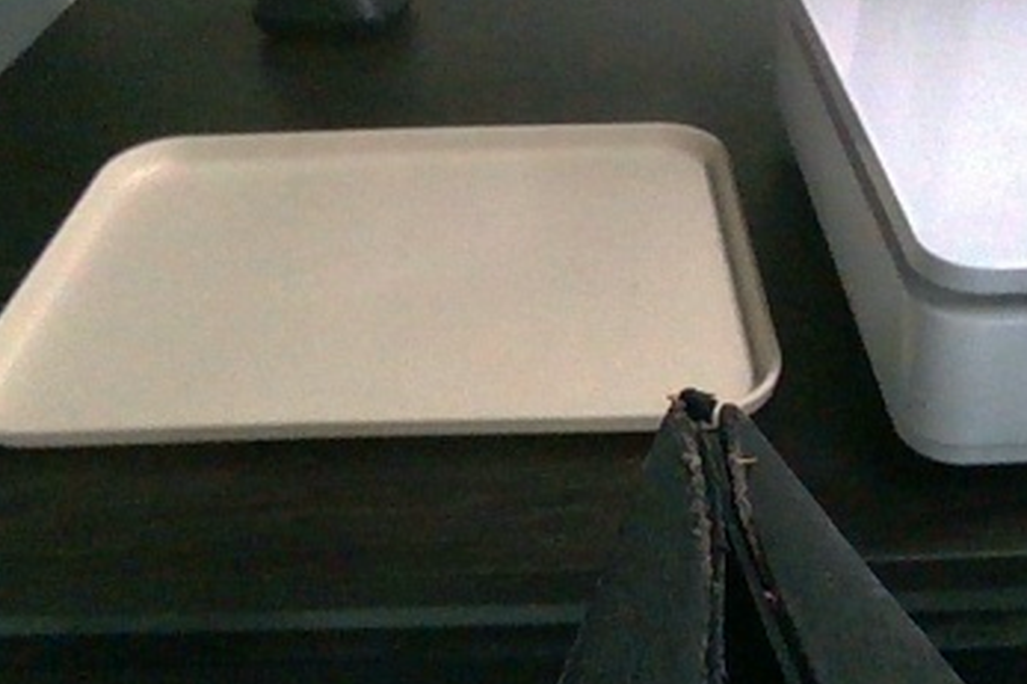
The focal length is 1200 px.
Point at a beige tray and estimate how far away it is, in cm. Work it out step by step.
Position in the image: (442, 276)
Edges: (16, 294), (755, 273)
Size in pixels = √((755 - 16)² + (294 - 273)²) = 739 px
Real size ≈ 30.4 cm
Distance = focal length · real size / size in pixels = 1200 · 30.4 / 739 = 49.4 cm
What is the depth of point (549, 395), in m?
0.437
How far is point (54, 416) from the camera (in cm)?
43.5
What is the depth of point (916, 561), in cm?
36.7
